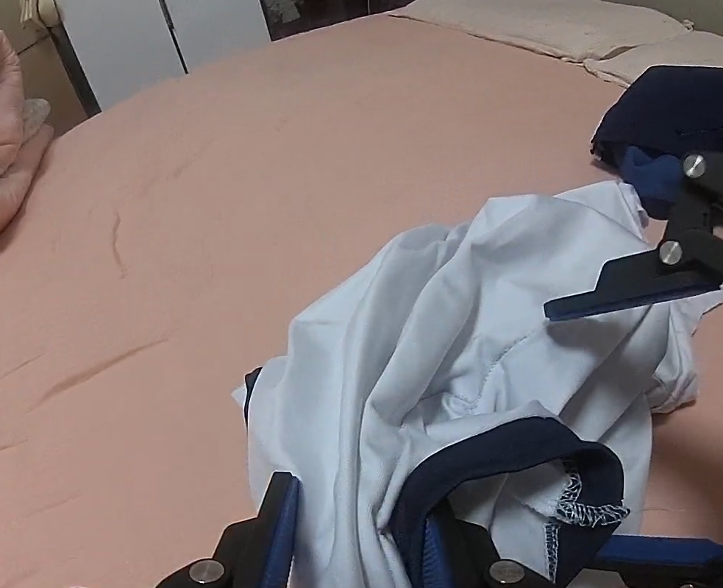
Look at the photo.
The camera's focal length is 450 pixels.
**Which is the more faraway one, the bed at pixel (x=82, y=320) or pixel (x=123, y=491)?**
the bed at pixel (x=82, y=320)

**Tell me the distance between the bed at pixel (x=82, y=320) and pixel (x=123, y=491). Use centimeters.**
Around 20.9 centimeters, point to point.

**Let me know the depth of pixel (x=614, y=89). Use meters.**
Maybe 0.591 meters.

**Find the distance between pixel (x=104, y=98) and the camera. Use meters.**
Pixel (x=104, y=98) sits about 1.584 meters away.

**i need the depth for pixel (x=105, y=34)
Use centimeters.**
140.8 centimeters.

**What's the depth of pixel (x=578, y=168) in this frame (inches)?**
It's about 17.1 inches away.

